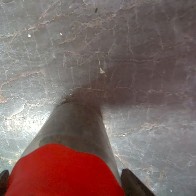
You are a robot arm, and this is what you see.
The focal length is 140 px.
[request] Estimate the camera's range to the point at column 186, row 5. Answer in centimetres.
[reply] 16.4 cm
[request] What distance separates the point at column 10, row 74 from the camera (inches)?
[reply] 6.2 in
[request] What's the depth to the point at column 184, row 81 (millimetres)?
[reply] 181 mm
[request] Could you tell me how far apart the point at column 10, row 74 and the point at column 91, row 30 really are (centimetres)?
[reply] 11.1 cm
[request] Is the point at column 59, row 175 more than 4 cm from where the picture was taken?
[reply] Yep
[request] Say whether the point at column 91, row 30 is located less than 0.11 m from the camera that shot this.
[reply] Nope
